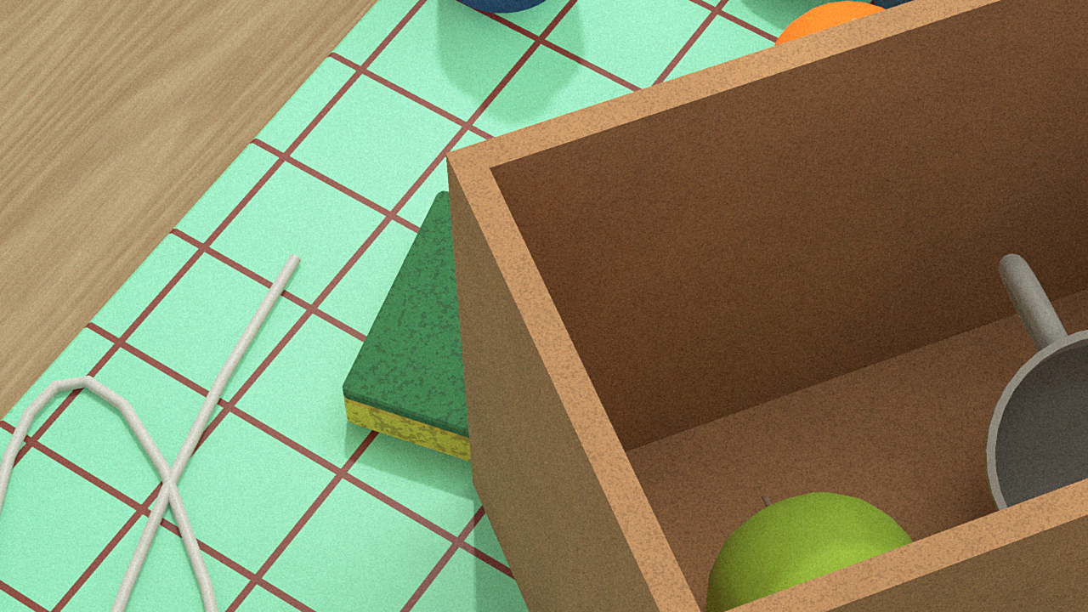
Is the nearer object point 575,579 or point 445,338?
point 575,579

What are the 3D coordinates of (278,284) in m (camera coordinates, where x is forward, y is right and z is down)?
(1.130, -0.110, -0.009)

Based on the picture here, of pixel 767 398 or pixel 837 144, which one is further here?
pixel 767 398

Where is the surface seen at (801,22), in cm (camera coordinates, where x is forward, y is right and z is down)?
(113.5, 10.7, -11.8)

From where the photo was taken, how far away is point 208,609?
1.048 m

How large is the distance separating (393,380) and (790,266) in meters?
0.169

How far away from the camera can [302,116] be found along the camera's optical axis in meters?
1.184

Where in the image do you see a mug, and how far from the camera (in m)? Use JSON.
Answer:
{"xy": [1039, 403], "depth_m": 1.027}

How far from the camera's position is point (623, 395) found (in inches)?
41.26

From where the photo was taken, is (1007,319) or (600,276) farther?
(1007,319)

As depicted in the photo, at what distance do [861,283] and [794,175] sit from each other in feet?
0.310

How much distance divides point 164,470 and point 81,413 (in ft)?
0.156

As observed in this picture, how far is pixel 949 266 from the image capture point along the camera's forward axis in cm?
106.4

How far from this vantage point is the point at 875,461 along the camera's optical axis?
108.0 cm

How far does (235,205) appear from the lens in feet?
3.801

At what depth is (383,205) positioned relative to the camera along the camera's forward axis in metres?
1.157

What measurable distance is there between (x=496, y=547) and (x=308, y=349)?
12.1 centimetres

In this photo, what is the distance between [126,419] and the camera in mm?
1097
